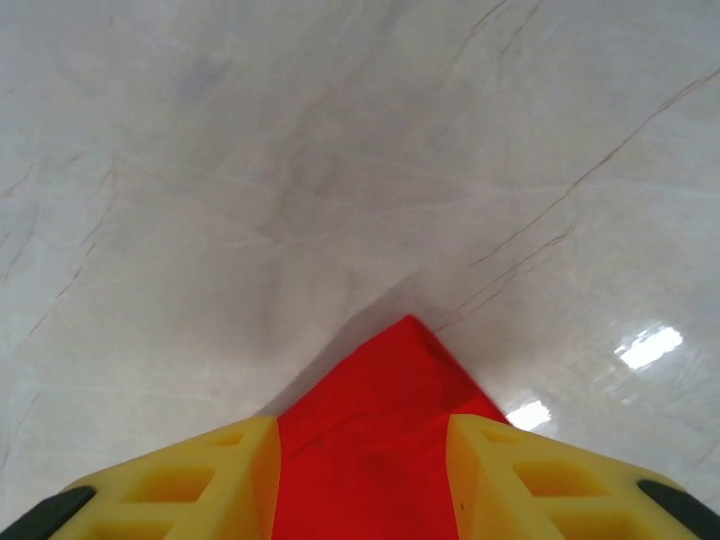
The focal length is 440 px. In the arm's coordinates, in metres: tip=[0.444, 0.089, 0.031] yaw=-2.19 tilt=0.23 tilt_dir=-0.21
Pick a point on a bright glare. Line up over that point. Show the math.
Bright glare: pixel (650, 343)
Going straight down, the gripper lands at: (366, 405)
Error right in the picture ≈ 0.064 m
Error up in the picture ≈ 0.016 m
Picture right, in the arm's axes = (cos(yaw), sin(yaw)) = (cos(-2.19), sin(-2.19)) = (-0.580, -0.814)
Picture up, in the arm's axes = (-sin(yaw), cos(yaw)) = (0.814, -0.580)
Move = error right × picture right + error up × picture up = 0.064 × (-0.580, -0.814) + 0.016 × (0.814, -0.580) = (-0.024, -0.061) m
New position = tip + move = (0.444, 0.089) + (-0.024, -0.061) = (0.420, 0.028) m
Length of the move = √((-0.024)² + (-0.061)²) = 0.066 m
Lined up to begin with (within 0.02 m)? 0.066 ≥ 0.02, so no
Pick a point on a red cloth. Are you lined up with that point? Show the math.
Red cloth: pixel (363, 439)
Going straight down, the gripper lands at: (366, 405)
Error right in the picture ≈ -0.001 m
Error up in the picture ≈ -0.009 m
Picture right, in the arm's axes = (cos(yaw), sin(yaw)) = (cos(-2.19), sin(-2.19)) = (-0.580, -0.814)
Picture up, in the arm's axes = (-sin(yaw), cos(yaw)) = (0.814, -0.580)
Move = error right × picture right + error up × picture up = -0.001 × (-0.580, -0.814) + (-0.009) × (0.814, -0.580) = (-0.007, 0.006) m
New position = tip + move = (0.444, 0.089) + (-0.007, 0.006) = (0.437, 0.095) m
Length of the move = √((-0.007)² + 0.006²) = 0.009 m
Lined up (within 0.02 m)? 0.009 < 0.02, so yes
